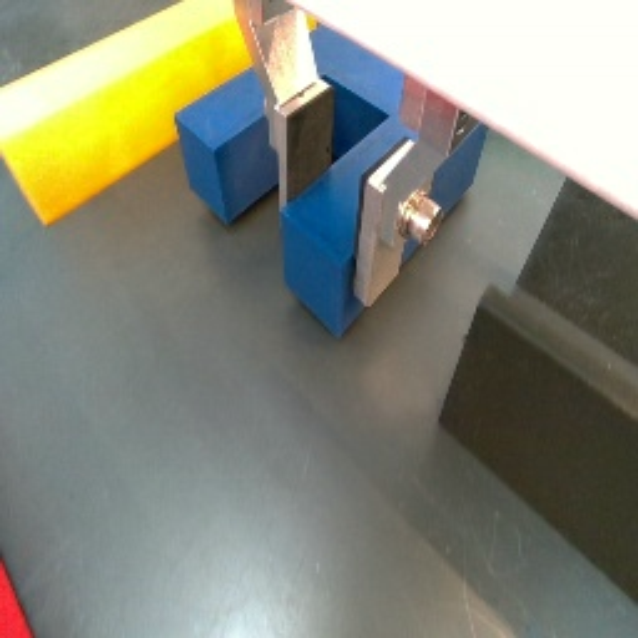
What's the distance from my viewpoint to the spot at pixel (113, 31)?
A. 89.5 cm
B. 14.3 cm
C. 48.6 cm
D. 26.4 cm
D. 26.4 cm
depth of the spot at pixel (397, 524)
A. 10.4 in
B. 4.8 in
B. 4.8 in
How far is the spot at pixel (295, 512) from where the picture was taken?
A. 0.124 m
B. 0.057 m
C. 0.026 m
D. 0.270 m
A. 0.124 m
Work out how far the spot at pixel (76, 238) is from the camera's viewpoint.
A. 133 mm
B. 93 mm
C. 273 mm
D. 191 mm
D. 191 mm
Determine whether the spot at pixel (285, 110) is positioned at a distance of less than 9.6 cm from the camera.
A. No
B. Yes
A. No
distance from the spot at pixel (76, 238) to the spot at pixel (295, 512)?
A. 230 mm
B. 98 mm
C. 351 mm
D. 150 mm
D. 150 mm
